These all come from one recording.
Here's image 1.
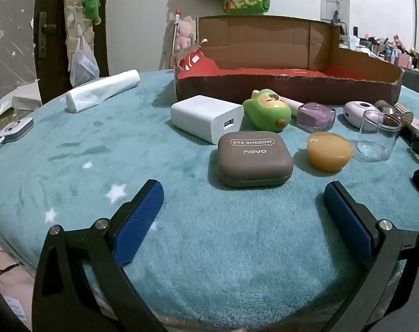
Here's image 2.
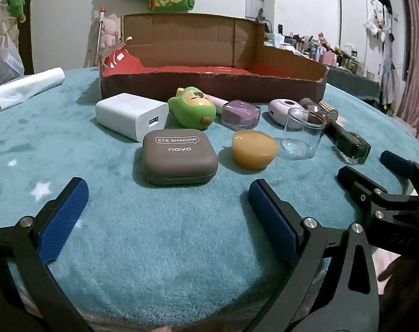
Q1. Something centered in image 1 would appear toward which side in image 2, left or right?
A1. left

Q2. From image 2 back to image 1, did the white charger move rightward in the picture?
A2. yes

